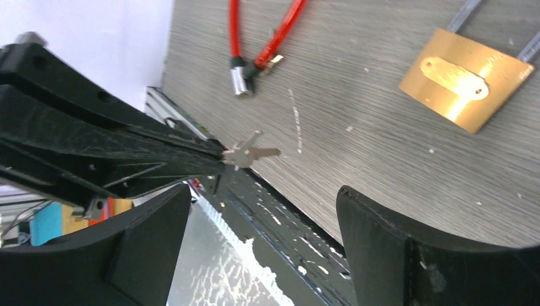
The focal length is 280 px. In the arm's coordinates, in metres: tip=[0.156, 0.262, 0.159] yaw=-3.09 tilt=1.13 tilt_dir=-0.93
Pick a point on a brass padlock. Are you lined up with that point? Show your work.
Brass padlock: pixel (463, 78)
Where the gripper would land if lowered straight down: (391, 173)
Gap right in the picture: about 0.059 m
Gap up in the picture: about 0.071 m
Picture right, in the arm's axes = (cos(yaw), sin(yaw)) = (cos(-3.09), sin(-3.09)) = (-0.999, -0.052)
Picture up, in the arm's axes = (-sin(yaw), cos(yaw)) = (0.052, -0.999)
Move = gap right * picture right + gap up * picture up = 0.059 * (-0.999, -0.052) + 0.071 * (0.052, -0.999) = (-0.055, -0.074) m
Target = tip + move = (0.156, 0.262) + (-0.055, -0.074) = (0.101, 0.188) m
Distance to move = sqrt((-0.055)^2 + (-0.074)^2) = 0.092 m
Lined up (within 0.02 m)? 0.092 >= 0.02, so no
